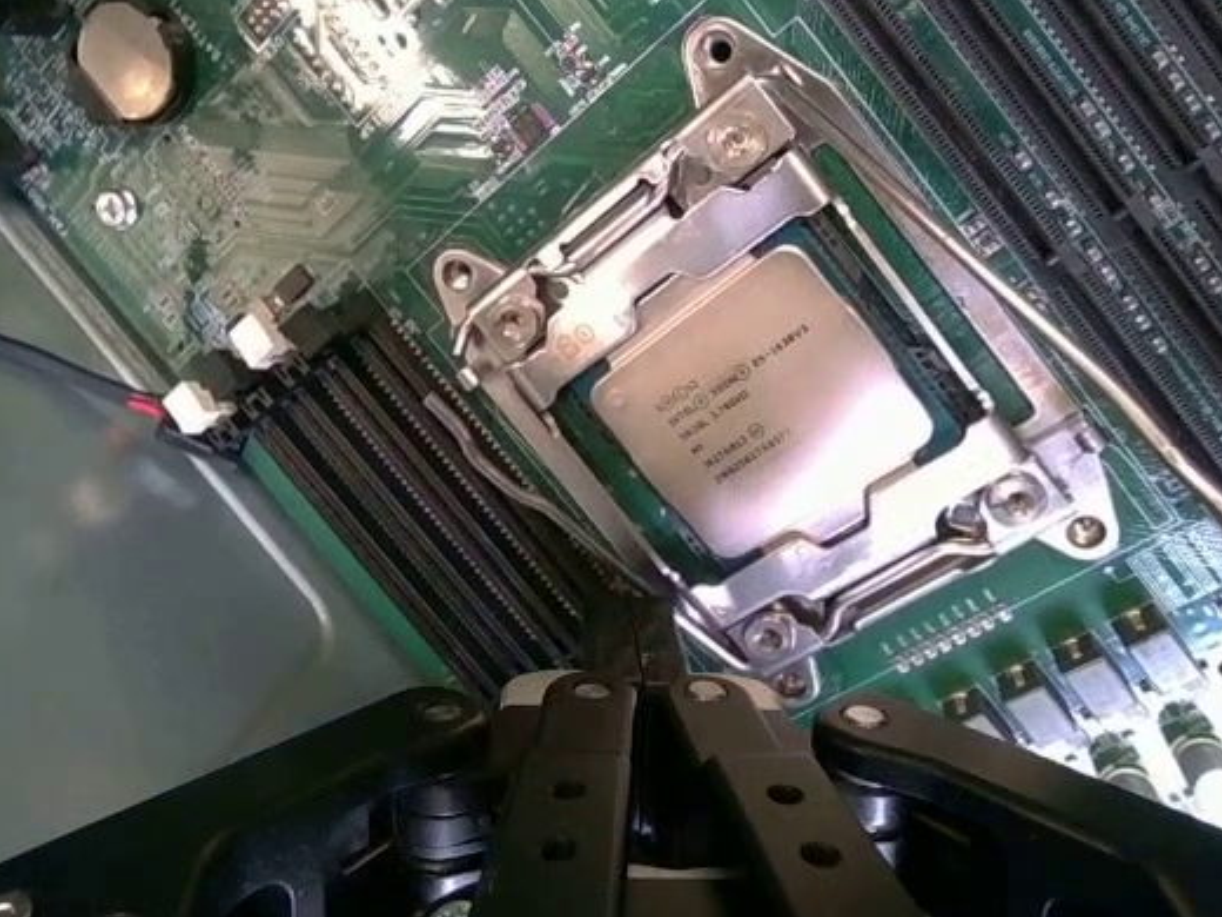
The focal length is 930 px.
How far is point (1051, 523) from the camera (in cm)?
14.3
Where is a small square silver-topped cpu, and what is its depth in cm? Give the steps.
Pixel: (753, 396)
Endpoints: (664, 297), (859, 514)
Apparent span = √((859 - 664)² + (514 - 297)²) = 292 px
Physical span ≈ 4.7 cm
Distance from the camera = focal length · physical span / apparent span = 930 · 4.7 / 292 = 15.0 cm
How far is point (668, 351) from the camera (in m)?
0.15
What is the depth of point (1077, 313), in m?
0.13
